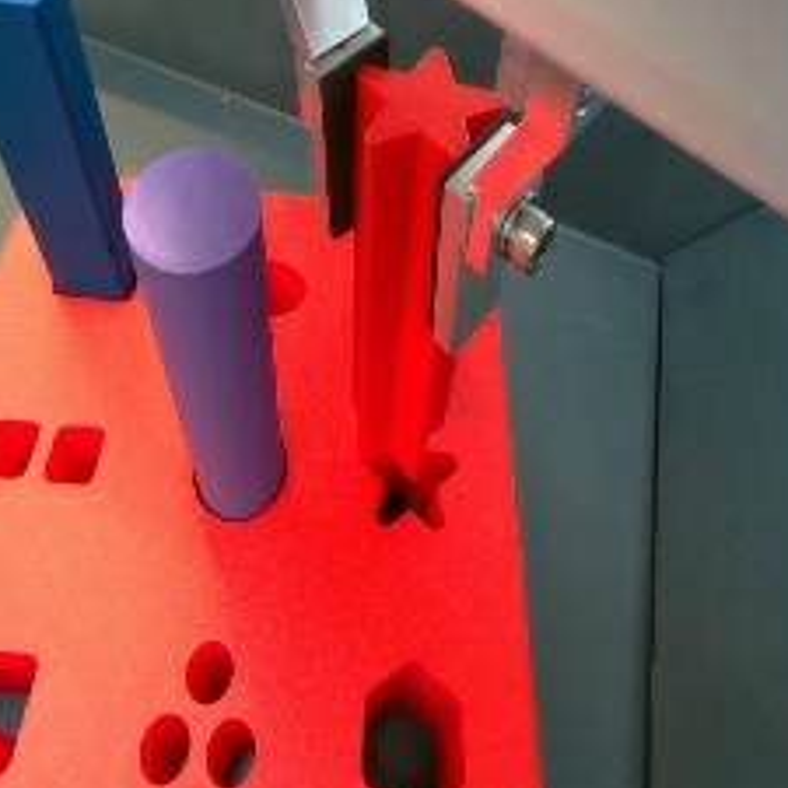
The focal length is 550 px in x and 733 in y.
**Give me the width of the purple cylinder at x=194, y=215, please.**
1.1 inches wide.

**What depth would a depth sensor at the camera report for the purple cylinder at x=194, y=215?**
Close to 5.1 inches.

**Give me the direct distance from the purple cylinder at x=194, y=215 to the red board at x=152, y=635.**
4.4 inches

